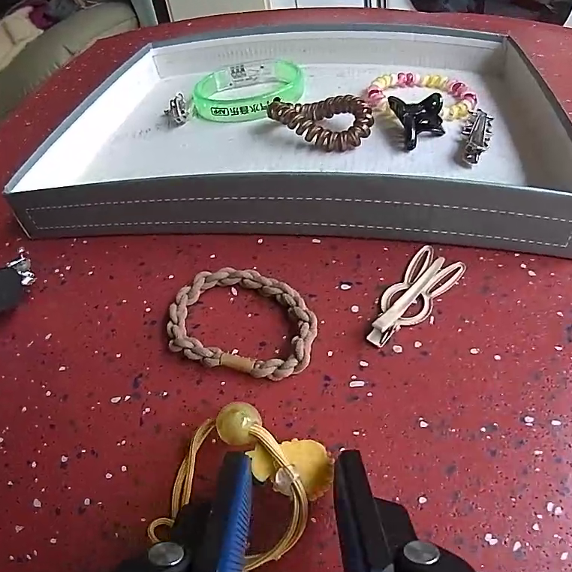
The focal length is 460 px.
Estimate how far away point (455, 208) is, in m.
0.171
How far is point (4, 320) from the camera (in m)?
0.200
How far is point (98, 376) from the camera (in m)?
0.175
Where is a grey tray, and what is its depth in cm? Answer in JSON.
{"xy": [115, 168], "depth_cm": 25.5}
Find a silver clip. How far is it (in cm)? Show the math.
Position in the image: (429, 280)
Edge pixels: (394, 284), (429, 314)
Size in the image = sqrt((429 - 394)**2 + (314 - 284)**2) = 46 px
Physical size ~ 1.9 cm
Distance = focal length * physical size / size in the image = 460 * 1.9 / 46 = 19.0 cm
